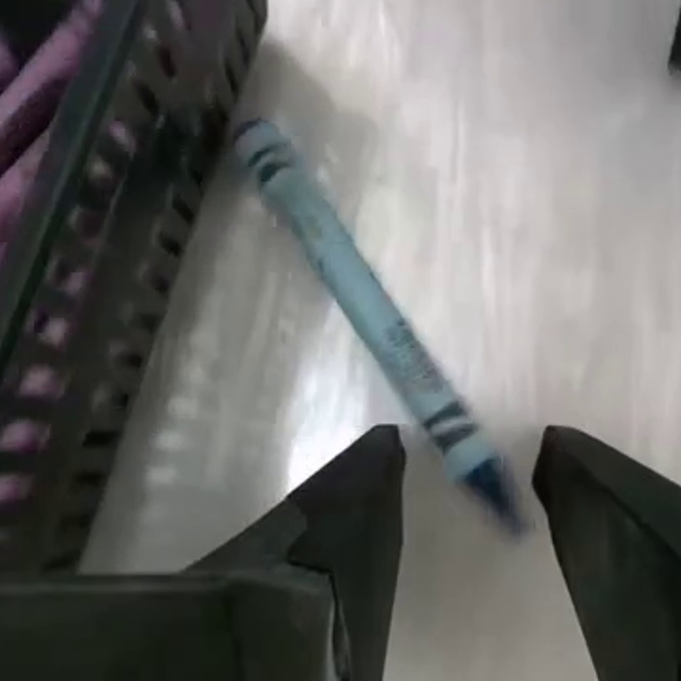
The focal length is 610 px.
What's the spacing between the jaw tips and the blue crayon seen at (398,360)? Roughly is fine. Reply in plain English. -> My estimate: 0.02 m.
